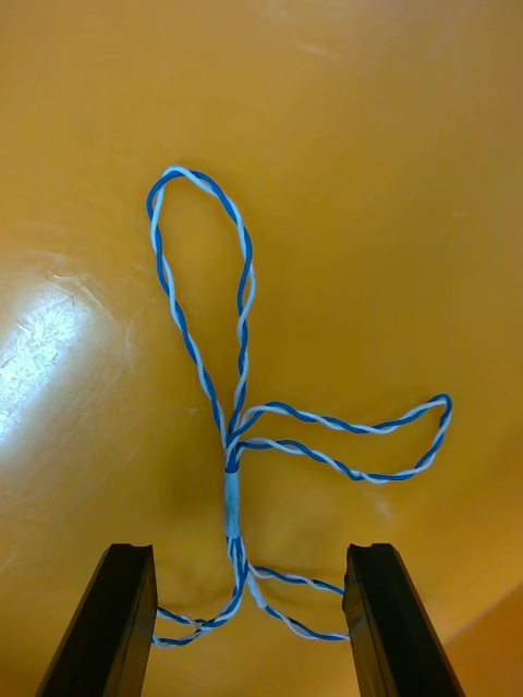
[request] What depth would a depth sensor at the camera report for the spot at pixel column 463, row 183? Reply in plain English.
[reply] Estimated at 9.3 centimetres.
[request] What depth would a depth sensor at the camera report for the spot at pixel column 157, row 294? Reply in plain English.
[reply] Estimated at 9.9 centimetres.
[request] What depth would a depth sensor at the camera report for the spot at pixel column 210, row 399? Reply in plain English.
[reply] Estimated at 10.9 centimetres.
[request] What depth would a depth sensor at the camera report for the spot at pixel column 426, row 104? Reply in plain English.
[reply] Estimated at 8.7 centimetres.
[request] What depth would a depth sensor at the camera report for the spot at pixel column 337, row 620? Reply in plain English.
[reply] Estimated at 14.0 centimetres.
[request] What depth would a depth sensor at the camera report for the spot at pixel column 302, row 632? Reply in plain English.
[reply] Estimated at 14.0 centimetres.
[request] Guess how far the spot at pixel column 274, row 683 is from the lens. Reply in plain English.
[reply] 15.0 centimetres from the camera.
